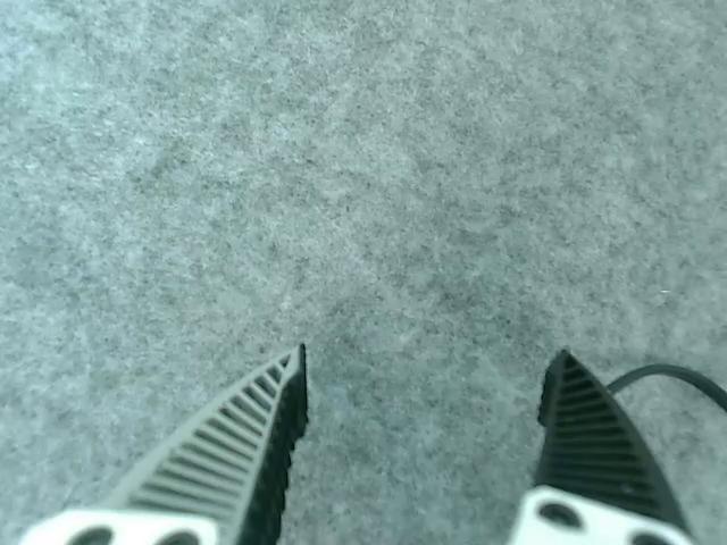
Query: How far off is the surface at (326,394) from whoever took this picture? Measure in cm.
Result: Approximately 15.8 centimeters
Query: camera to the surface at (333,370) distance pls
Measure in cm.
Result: Approximately 16.0 centimeters
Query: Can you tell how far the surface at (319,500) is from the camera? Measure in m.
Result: Approximately 0.153 meters
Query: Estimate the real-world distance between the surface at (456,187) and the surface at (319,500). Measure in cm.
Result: Approximately 11.1 centimeters
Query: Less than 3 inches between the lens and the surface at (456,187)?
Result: No
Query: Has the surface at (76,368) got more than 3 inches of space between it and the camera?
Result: Yes
